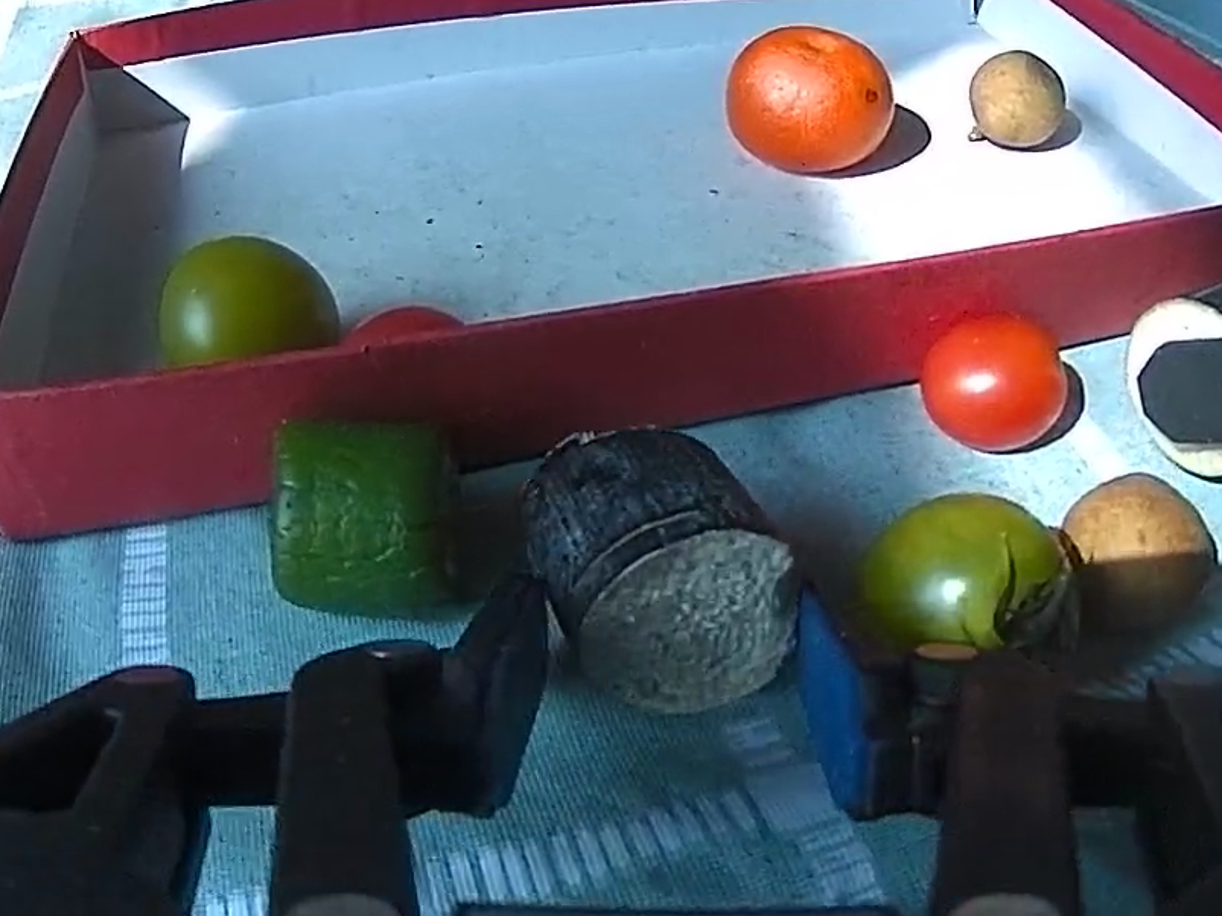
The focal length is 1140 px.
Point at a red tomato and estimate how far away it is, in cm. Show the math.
Pixel: (991, 379)
Opposite edges: (922, 398), (1065, 369)
Apparent size = sqrt((1065 - 922)^2 + (398 - 369)^2) = 146 px
True size: about 2.8 cm
Distance from the camera = focal length * true size / apparent size = 1140 * 2.8 / 146 = 21.9 cm
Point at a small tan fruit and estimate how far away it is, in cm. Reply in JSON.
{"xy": [1015, 98], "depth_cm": 30.9}
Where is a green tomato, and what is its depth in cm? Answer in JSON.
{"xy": [238, 297], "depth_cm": 19.6}
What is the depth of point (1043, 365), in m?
0.208
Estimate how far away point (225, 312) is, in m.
0.194
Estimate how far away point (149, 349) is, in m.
0.230
